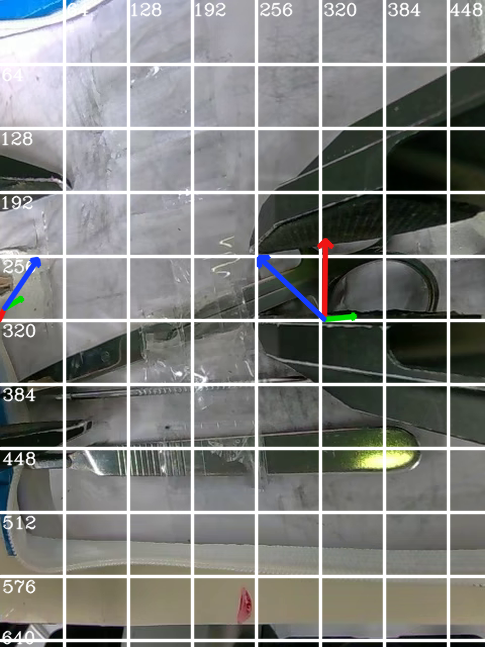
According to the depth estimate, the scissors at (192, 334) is 11 centimetres from the camera.
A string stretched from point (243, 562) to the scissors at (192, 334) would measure 6 centimetres.
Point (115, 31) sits 12 centimetres from the camera.
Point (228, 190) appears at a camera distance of 11 centimetres.
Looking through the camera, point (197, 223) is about 11 centimetres away.
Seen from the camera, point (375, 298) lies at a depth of 10 centimetres.
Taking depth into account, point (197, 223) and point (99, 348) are 5 centimetres apart.
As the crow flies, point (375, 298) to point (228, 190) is 5 centimetres.
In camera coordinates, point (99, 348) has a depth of 12 centimetres.
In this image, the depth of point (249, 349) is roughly 11 centimetres.
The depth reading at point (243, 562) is 11 centimetres.
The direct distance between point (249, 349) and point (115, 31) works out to 11 centimetres.
